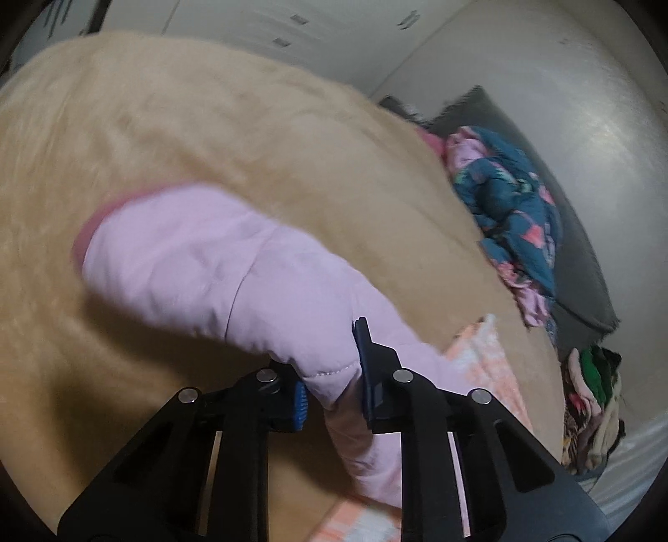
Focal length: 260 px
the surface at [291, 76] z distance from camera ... 57.2 centimetres.
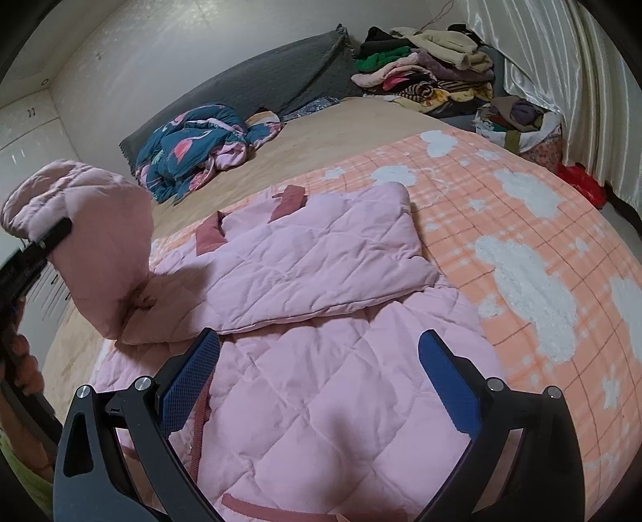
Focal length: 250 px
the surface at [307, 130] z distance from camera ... 105.1 centimetres.
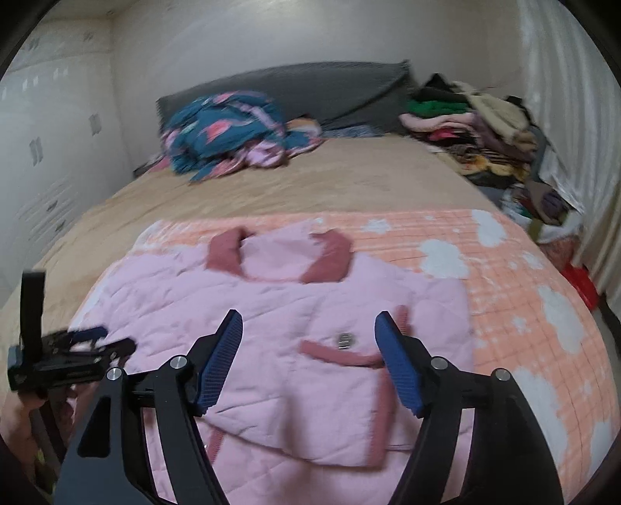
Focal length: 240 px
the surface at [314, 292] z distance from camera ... 25.5 centimetres.
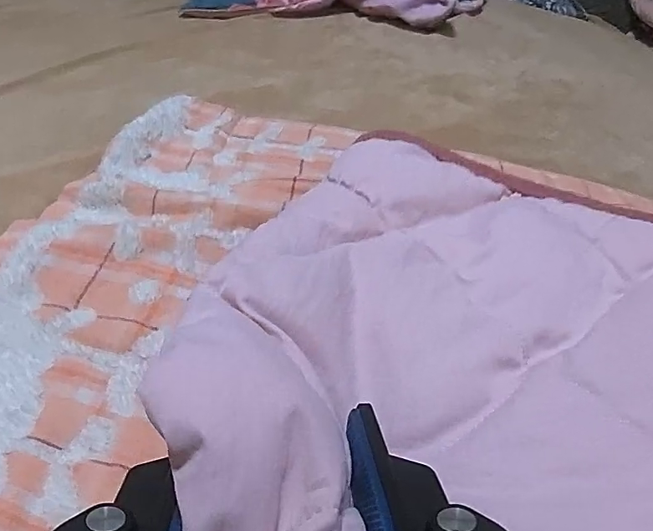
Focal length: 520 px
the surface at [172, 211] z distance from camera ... 29.8 centimetres.
